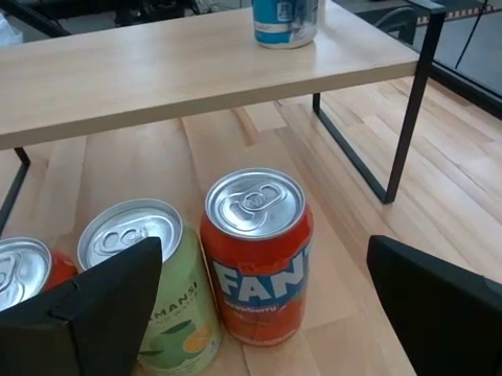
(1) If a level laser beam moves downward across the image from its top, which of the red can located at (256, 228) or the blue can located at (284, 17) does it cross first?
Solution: The blue can.
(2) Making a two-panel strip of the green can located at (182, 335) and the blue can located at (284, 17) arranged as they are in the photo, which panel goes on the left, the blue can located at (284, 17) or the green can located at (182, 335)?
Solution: The green can.
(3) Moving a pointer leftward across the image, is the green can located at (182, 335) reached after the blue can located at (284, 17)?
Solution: Yes.
